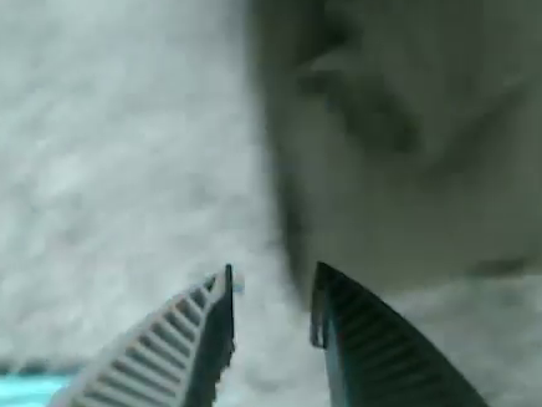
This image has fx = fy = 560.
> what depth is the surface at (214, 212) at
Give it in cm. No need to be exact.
The surface at (214, 212) lies at roughly 20 centimeters from the camera.
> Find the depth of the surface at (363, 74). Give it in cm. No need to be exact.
Seen from the camera, the surface at (363, 74) lies at a depth of 18 centimeters.
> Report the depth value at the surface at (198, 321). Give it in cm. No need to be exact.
The range from the camera to the surface at (198, 321) is 11 centimeters.
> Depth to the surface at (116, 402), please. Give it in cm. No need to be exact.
Seen from the camera, the surface at (116, 402) lies at a depth of 9 centimeters.
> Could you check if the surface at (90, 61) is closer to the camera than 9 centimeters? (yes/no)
no
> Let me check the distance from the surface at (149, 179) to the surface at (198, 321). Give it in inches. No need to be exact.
Measured point to point, the surface at (149, 179) and the surface at (198, 321) are 4 inches apart.
